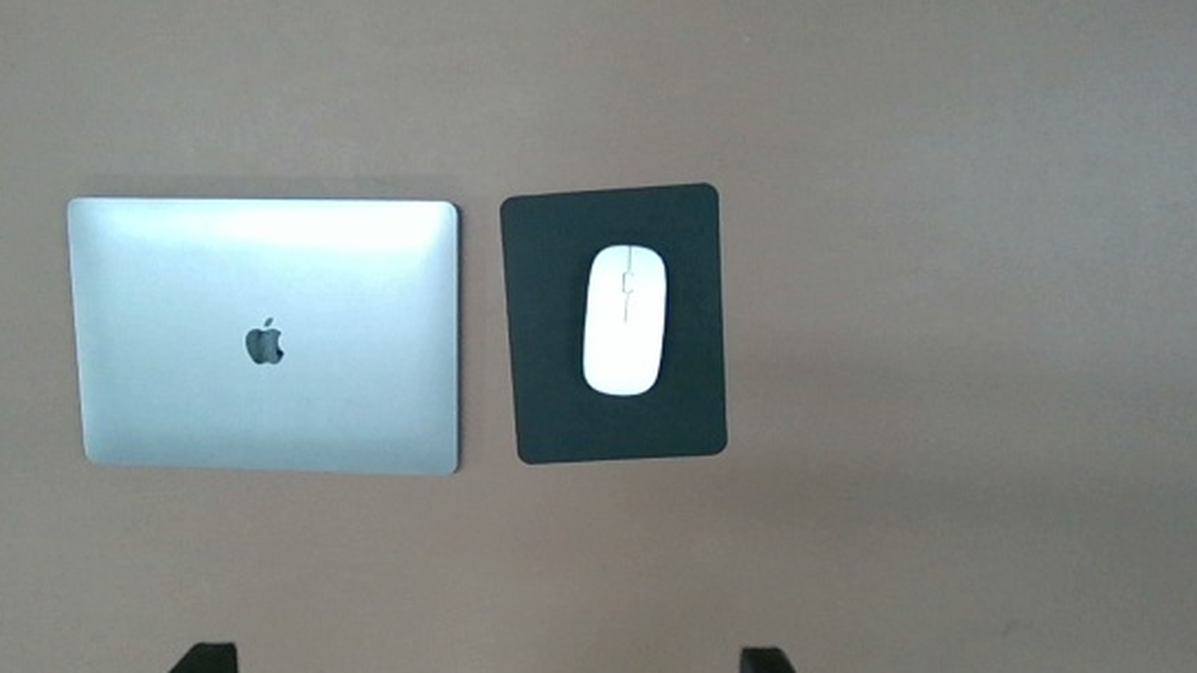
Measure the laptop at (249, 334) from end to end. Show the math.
Actual size ≈ 30.4 cm
Edge pixels: (74, 333), (456, 337)
Size in the image = √((456 - 74)² + (337 - 333)²) = 382 px
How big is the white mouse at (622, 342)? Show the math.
Actual size ≈ 11.2 cm
Edge pixels: (618, 395), (631, 247)
Size in the image = √((631 - 618)² + (395 - 247)²) = 149 px
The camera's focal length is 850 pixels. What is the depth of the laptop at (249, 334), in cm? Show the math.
Distance = focal length × actual size / size in the image = 850 × 30.4 / 382 = 67.6 cm
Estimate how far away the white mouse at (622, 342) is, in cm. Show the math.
Distance = focal length × actual size / size in the image = 850 × 11.2 / 149 = 63.9 cm
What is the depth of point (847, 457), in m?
0.663
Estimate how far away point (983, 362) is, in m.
0.648
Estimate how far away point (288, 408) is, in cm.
66.7
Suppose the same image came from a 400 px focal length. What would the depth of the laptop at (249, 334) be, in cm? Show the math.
Distance = focal length × actual size / size in the image = 400 × 30.4 / 382 = 31.8 cm
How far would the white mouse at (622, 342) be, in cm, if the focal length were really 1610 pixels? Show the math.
Distance = focal length × actual size / size in the image = 1610 × 11.2 / 149 = 121.0 cm
